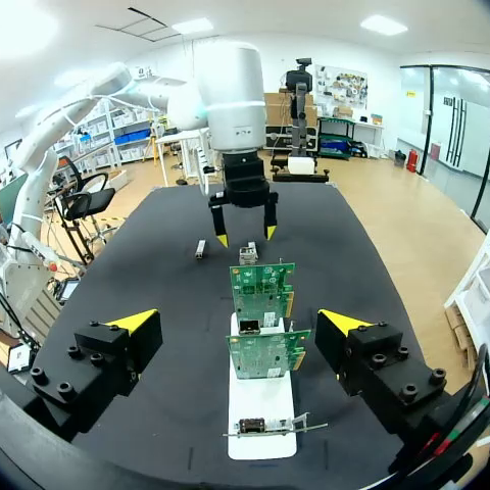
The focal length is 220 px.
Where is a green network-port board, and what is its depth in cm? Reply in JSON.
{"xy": [263, 298], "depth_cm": 23.9}
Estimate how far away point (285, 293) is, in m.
0.232
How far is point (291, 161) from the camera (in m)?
2.245
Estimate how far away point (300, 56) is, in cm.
259.9
